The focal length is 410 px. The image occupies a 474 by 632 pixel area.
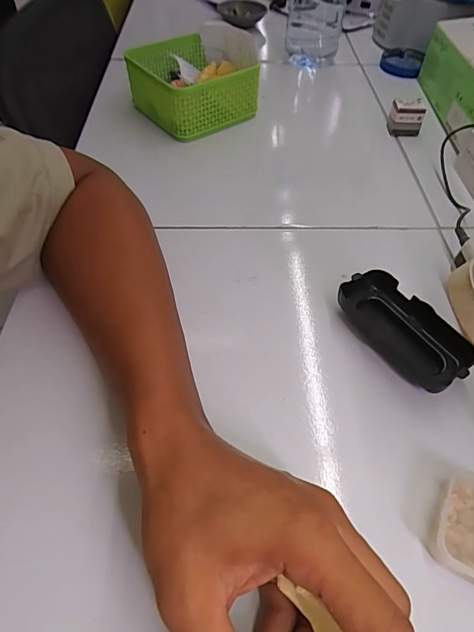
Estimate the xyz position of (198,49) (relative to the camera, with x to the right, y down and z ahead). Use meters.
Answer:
(-0.053, -0.374, 0.581)

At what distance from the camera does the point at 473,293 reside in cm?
19.7

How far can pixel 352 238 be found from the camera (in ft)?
1.43

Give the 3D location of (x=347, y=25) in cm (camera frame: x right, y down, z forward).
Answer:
(21.9, -57.6, 81.3)

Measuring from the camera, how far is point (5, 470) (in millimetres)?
276

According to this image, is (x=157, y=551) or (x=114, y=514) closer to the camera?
(x=157, y=551)

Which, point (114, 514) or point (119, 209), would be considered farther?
point (119, 209)

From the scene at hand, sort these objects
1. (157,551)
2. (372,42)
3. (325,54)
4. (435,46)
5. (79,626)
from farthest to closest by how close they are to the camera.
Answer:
(372,42), (325,54), (435,46), (79,626), (157,551)

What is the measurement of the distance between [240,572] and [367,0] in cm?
99.8

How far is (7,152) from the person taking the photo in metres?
0.29

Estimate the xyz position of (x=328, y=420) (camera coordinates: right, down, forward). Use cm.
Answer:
(6.6, 7.5, 29.1)

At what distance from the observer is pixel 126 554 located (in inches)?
9.42

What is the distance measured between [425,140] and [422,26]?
0.26m

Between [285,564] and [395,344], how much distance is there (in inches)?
8.35

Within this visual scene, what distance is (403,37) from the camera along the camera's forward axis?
691mm

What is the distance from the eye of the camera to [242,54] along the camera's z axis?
0.54 meters

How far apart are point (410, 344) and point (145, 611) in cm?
26.3

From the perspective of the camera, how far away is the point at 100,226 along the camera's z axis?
0.30 m

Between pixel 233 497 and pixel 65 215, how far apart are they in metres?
0.23

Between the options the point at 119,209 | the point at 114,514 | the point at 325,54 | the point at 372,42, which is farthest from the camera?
the point at 372,42

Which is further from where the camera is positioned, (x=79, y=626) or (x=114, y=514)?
(x=114, y=514)

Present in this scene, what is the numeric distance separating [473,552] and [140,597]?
19.1 cm

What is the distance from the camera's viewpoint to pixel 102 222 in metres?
0.30
